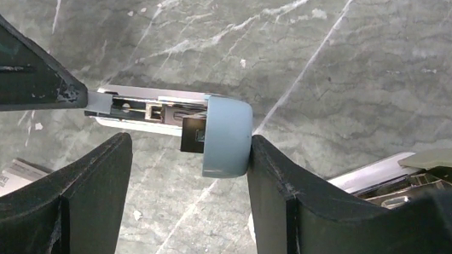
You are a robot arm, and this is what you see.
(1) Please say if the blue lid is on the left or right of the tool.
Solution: right
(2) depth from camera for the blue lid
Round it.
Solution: approximately 5 inches
